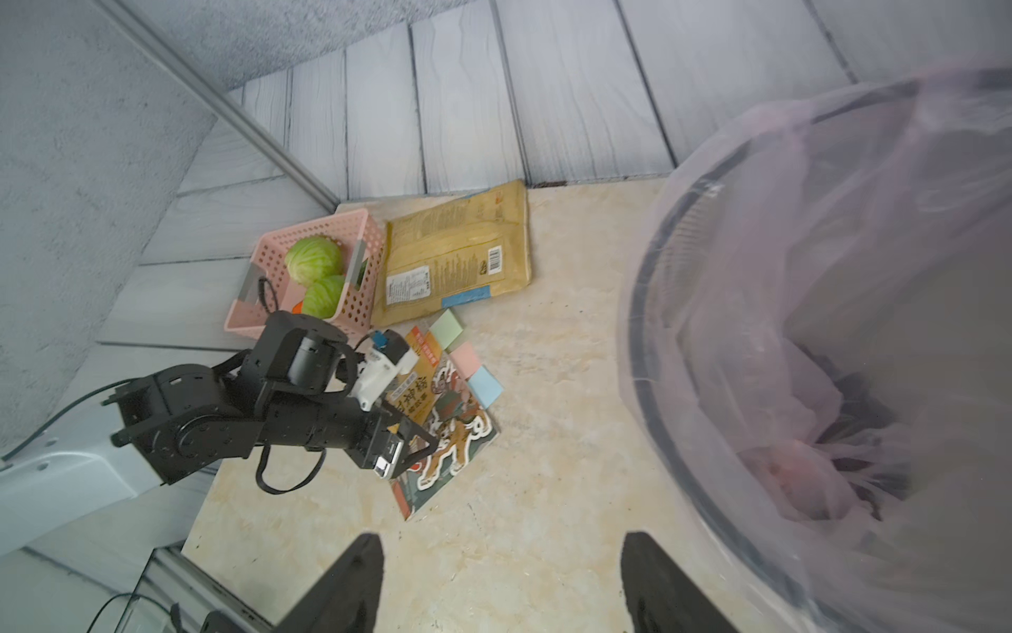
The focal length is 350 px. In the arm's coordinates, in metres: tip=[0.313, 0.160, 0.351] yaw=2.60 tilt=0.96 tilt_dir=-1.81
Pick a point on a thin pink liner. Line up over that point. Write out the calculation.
Thin pink liner: pixel (821, 275)
Spot straight below the gripper: (625, 514)
Gap right in the picture ~ 0.158 m
Gap up in the picture ~ 0.137 m
Picture right, in the arm's axes = (cos(yaw), sin(yaw)) = (cos(2.60), sin(2.60)) = (-0.857, 0.516)
Picture up, in the arm's axes = (-sin(yaw), cos(yaw)) = (-0.516, -0.857)
Move = gap right * picture right + gap up * picture up = 0.158 * (-0.857, 0.516) + 0.137 * (-0.516, -0.857) = (-0.206, -0.036) m
Goal = tip + move = (0.313, 0.160) + (-0.206, -0.036) = (0.107, 0.124) m
Distance to move = sqrt((-0.206)**2 + (-0.036)**2) = 0.209 m
Lined up to begin with (within 0.02 m)? 0.209 >= 0.02, so no
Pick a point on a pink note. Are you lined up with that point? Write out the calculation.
Pink note: pixel (464, 359)
Spot straight below the gripper: (625, 514)
Gap right in the picture ~ -0.201 m
Gap up in the picture ~ 0.188 m
Picture right, in the arm's axes = (cos(yaw), sin(yaw)) = (cos(2.60), sin(2.60)) = (-0.857, 0.516)
Picture up, in the arm's axes = (-sin(yaw), cos(yaw)) = (-0.516, -0.857)
Move = gap right * picture right + gap up * picture up = -0.201 * (-0.857, 0.516) + 0.188 * (-0.516, -0.857) = (0.075, -0.265) m
Goal = tip + move = (0.313, 0.160) + (0.075, -0.265) = (0.388, -0.105) m
Distance to move = sqrt(0.075**2 + (-0.265)**2) = 0.275 m
Lined up (within 0.02 m)? 0.275 >= 0.02, so no
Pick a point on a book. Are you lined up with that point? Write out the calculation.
Book: pixel (448, 438)
Spot straight below the gripper: (625, 514)
Gap right in the picture ~ -0.218 m
Gap up in the picture ~ 0.083 m
Picture right, in the arm's axes = (cos(yaw), sin(yaw)) = (cos(2.60), sin(2.60)) = (-0.857, 0.516)
Picture up, in the arm's axes = (-sin(yaw), cos(yaw)) = (-0.516, -0.857)
Move = gap right * picture right + gap up * picture up = -0.218 * (-0.857, 0.516) + 0.083 * (-0.516, -0.857) = (0.144, -0.184) m
Goal = tip + move = (0.313, 0.160) + (0.144, -0.184) = (0.457, -0.024) m
Distance to move = sqrt(0.144**2 + (-0.184)**2) = 0.234 m
Lined up (within 0.02 m)? 0.234 >= 0.02, so no
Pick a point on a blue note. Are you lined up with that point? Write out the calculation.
Blue note: pixel (485, 386)
Spot straight below the gripper: (625, 514)
Gap right in the picture ~ -0.166 m
Gap up in the picture ~ 0.146 m
Picture right, in the arm's axes = (cos(yaw), sin(yaw)) = (cos(2.60), sin(2.60)) = (-0.857, 0.516)
Picture up, in the arm's axes = (-sin(yaw), cos(yaw)) = (-0.516, -0.857)
Move = gap right * picture right + gap up * picture up = -0.166 * (-0.857, 0.516) + 0.146 * (-0.516, -0.857) = (0.067, -0.211) m
Goal = tip + move = (0.313, 0.160) + (0.067, -0.211) = (0.380, -0.051) m
Distance to move = sqrt(0.067**2 + (-0.211)**2) = 0.221 m
Lined up (within 0.02 m)? 0.221 >= 0.02, so no
